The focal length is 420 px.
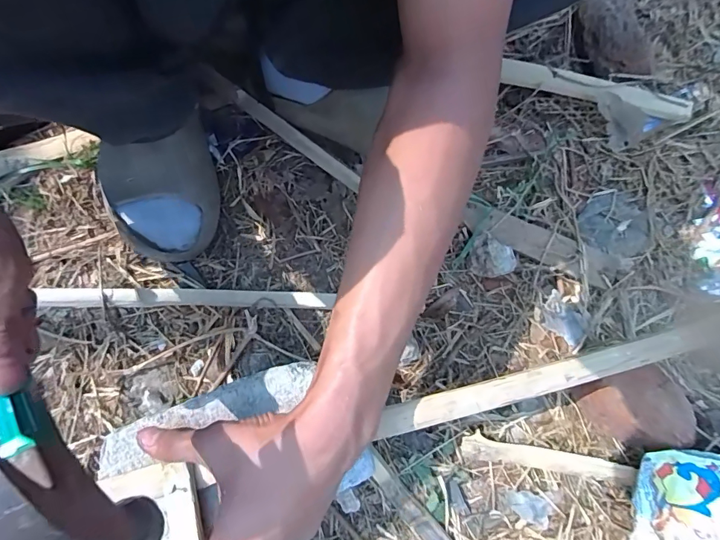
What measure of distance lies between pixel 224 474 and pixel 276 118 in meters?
0.389

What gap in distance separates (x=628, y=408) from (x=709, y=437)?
82mm

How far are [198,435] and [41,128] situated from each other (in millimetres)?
466

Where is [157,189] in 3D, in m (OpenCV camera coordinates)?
(-0.206, -0.081, 0.415)

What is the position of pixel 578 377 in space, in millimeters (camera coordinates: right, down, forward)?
(161, 80, 314)

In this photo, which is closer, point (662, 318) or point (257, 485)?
point (257, 485)

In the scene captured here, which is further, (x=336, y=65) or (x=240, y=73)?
(x=240, y=73)

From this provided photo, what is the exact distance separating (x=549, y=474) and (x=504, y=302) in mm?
161

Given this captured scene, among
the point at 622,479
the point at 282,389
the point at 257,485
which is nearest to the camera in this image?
the point at 257,485

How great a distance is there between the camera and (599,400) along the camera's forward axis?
1.194 ft

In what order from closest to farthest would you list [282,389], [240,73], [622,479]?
[282,389] → [622,479] → [240,73]

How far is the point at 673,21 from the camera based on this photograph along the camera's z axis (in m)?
0.529

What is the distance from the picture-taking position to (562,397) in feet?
1.297

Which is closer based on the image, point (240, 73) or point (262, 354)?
point (262, 354)

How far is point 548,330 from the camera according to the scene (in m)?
0.424

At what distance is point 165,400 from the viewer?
381 millimetres

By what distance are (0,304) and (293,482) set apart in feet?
0.594

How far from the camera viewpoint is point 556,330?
0.424m

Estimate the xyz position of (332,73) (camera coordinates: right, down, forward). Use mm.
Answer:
(-28, -191, 403)

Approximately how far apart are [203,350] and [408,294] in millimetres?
244

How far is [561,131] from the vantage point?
0.502 meters

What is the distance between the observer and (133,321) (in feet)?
1.350

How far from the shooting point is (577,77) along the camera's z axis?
0.500 metres
